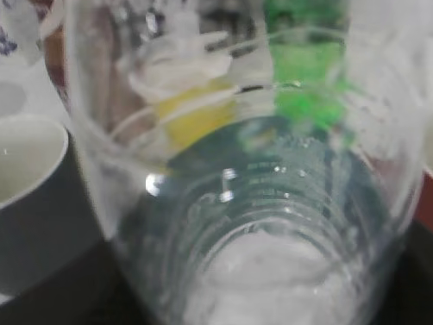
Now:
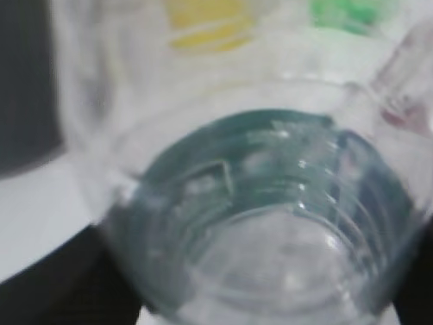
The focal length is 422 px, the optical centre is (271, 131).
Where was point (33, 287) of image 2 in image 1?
on the gripper
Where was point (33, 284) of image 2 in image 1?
on the gripper
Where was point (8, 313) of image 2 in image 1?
on the gripper
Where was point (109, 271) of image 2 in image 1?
on the gripper
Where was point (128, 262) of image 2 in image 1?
on the gripper
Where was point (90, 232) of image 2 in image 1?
on the gripper
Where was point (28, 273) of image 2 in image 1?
on the gripper
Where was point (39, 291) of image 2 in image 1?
on the gripper
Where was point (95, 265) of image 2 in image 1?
on the gripper
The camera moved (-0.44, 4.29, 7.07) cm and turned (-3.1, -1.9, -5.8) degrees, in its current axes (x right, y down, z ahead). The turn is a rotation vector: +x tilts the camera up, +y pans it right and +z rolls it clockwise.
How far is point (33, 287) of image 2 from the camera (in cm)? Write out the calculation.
Same point in image 1: it moves with the camera, so can't triangulate
Estimated depth ≈ 7.3 cm
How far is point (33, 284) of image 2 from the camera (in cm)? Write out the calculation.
Same point in image 1: it moves with the camera, so can't triangulate
Estimated depth ≈ 7.4 cm
